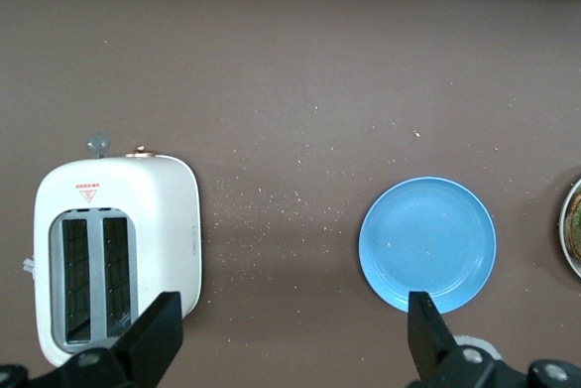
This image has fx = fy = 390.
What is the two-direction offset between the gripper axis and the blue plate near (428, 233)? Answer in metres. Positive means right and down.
(0.168, 0.089)
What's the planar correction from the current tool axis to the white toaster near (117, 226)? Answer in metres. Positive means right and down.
(-0.209, 0.038)
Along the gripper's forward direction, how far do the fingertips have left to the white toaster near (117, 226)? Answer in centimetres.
24.4
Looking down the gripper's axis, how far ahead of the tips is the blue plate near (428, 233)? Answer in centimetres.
39.2
